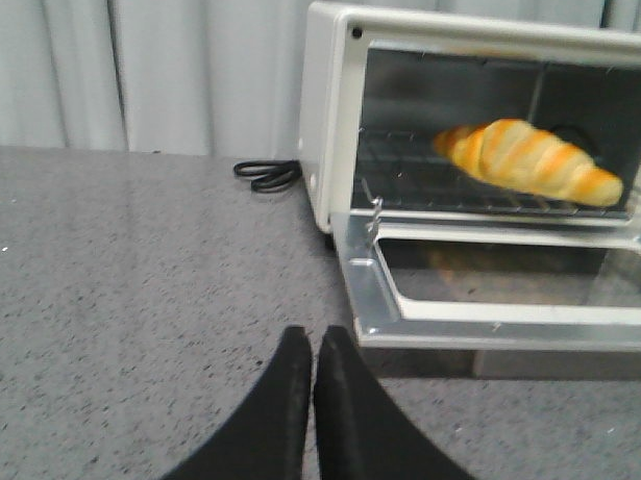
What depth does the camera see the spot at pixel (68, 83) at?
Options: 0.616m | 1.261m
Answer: 0.616m
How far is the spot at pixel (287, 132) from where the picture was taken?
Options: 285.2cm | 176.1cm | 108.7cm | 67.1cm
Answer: 67.1cm
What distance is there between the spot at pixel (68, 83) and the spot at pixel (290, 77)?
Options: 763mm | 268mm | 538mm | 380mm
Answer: 268mm
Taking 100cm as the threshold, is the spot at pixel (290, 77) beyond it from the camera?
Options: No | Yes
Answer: No
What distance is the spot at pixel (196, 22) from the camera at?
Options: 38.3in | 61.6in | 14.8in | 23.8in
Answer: 23.8in
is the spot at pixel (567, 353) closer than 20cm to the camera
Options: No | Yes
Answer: No
